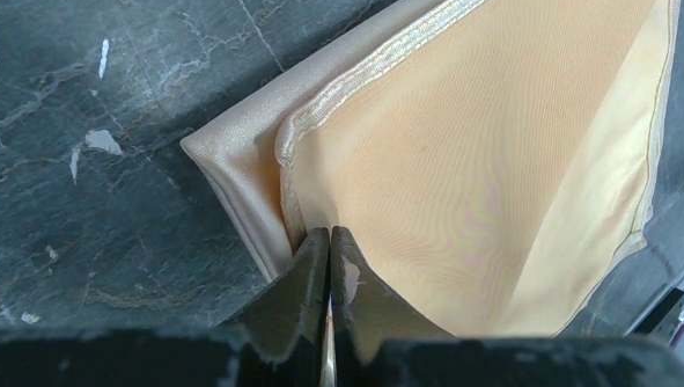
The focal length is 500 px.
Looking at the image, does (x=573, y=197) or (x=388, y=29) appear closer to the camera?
(x=388, y=29)

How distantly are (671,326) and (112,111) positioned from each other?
55.7cm

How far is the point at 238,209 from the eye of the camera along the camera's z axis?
0.13 meters

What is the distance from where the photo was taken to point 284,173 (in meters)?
0.13

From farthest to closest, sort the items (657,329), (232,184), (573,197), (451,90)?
(657,329) > (573,197) > (451,90) > (232,184)

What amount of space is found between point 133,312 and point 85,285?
1.5 centimetres

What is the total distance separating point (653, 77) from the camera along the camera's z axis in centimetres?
26.3

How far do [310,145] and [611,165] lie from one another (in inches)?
8.23

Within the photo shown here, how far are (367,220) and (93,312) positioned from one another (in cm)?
8.2

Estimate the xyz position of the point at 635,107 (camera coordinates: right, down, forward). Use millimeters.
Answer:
(155, -46, 263)

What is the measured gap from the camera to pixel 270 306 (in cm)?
8.9

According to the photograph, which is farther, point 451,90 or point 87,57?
point 451,90

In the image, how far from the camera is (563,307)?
30.2 centimetres

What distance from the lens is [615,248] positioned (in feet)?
1.05

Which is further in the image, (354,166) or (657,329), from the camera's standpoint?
(657,329)

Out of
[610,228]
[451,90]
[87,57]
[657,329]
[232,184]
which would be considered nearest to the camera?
[87,57]

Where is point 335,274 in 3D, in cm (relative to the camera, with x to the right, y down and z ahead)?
(-0.2, 1.7, 10.7)

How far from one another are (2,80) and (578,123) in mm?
216

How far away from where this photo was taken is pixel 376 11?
135mm

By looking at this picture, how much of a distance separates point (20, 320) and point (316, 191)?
0.07 m

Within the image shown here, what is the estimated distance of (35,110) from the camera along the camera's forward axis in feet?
0.31

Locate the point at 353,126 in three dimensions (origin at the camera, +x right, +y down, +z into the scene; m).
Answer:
(0.003, -0.019, 0.140)

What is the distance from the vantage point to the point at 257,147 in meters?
0.12
